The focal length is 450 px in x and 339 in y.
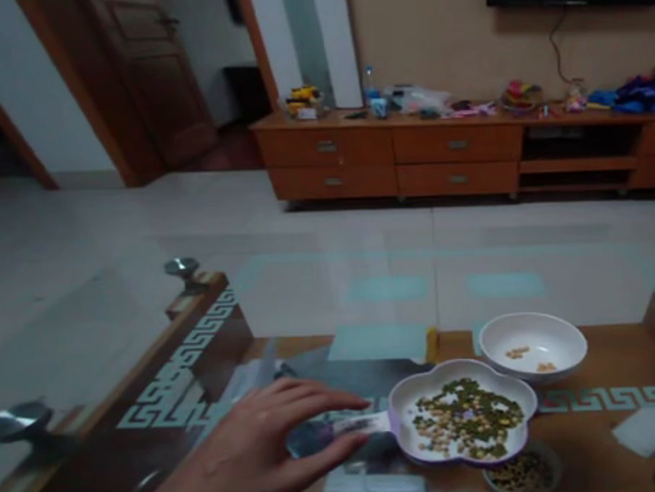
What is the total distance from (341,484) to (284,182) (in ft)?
5.17

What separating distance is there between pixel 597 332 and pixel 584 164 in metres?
1.12

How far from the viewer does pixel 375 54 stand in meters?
1.98

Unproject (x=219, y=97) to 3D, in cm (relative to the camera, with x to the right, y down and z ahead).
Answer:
(-73.6, -146.5, 379.6)

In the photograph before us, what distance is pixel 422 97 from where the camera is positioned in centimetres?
185.3

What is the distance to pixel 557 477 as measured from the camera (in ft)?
1.99

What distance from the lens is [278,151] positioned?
6.257 feet

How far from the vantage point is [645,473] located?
1.909ft

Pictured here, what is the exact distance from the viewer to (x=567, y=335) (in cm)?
46.0

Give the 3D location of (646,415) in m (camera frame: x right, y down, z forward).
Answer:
(0.570, 0.413, 0.683)

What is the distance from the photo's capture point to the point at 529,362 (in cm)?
47.8

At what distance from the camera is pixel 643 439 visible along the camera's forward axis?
634mm

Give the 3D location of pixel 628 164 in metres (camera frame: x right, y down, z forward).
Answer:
(1.264, -0.466, 1.667)

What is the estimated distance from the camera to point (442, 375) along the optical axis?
47.4 centimetres
